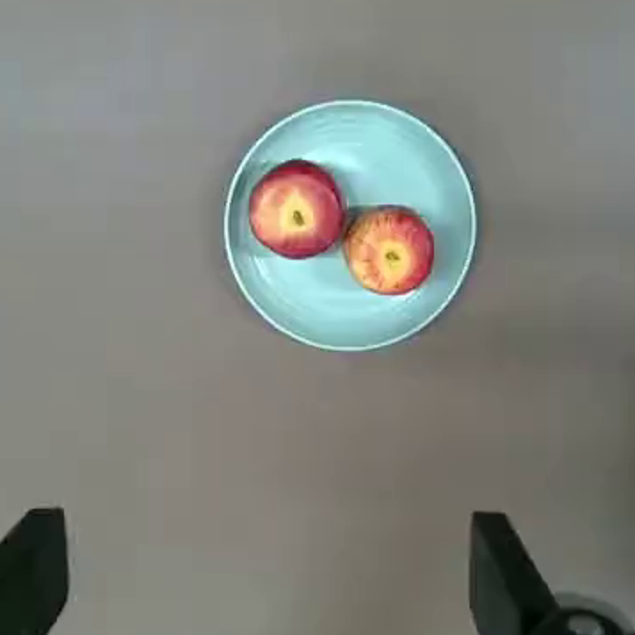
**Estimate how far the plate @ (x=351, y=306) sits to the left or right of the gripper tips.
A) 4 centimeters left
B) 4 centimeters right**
B) 4 centimeters right

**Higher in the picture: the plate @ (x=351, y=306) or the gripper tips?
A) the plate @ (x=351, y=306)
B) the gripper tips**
A) the plate @ (x=351, y=306)

